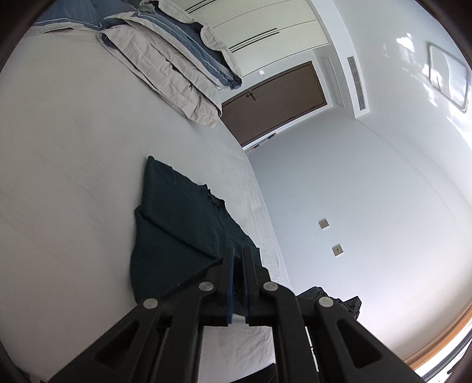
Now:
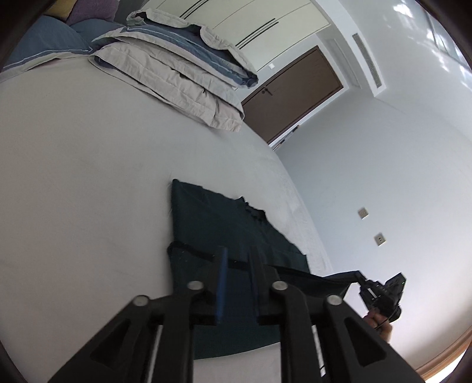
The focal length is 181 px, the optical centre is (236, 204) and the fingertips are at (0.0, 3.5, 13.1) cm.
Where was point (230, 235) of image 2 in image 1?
[190, 212]
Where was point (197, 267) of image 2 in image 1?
[154, 234]
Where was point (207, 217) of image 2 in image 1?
[172, 193]
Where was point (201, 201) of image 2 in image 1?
[169, 178]
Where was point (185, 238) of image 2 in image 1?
[151, 205]
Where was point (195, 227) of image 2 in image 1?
[160, 198]
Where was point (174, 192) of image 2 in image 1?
[148, 166]
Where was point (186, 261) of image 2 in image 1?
[147, 225]
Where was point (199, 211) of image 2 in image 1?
[166, 186]
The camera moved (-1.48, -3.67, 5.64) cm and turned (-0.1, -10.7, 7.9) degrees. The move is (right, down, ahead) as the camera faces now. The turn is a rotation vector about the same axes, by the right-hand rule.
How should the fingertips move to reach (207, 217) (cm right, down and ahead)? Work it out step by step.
Same point in image 1: (172, 193)
Lens distortion: small
Without the rotation = (172, 193) rotated by (0.1, 10.7, -7.9) degrees = (207, 199)
Disparity in y = 199 - 217 = -18 px
Pixels from centre = 199 - 204 = -5 px
Depth = (focal length * move down - pixels from centre * move ahead) / disparity = (181 * (-3.67) - (-5) * 5.64) / (-18) = (-664.27 - (-28.2)) / (-18) = -636.07 / (-18) = 35.3 cm
Right of the camera = (x - centre x) * depth / focal length = (207 - 236) * 35.3 / 181 = -5.7 cm
Down from the camera = (y - centre y) * depth / focal length = (217 - 204) * 35.3 / 181 = 2.5 cm
From the fingertips = (right, down, depth) - fingertips = (-5.7, 2.5, 35.3) - (0.0, 3.5, 13.1) = (-5.7, -1.0, 22.2) cm
Between the fingers? no
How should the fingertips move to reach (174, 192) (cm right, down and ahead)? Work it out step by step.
Same point in image 1: (148, 166)
Lens distortion: too large to triangulate
Depth: about 31.8 cm
Right of the camera: about -11.3 cm
Down from the camera: about -2.2 cm
From the fingertips = (right, down, depth) - fingertips = (-11.3, -2.2, 31.8) - (0.0, 3.5, 13.1) = (-11.3, -5.7, 18.7) cm
Between the fingers? no
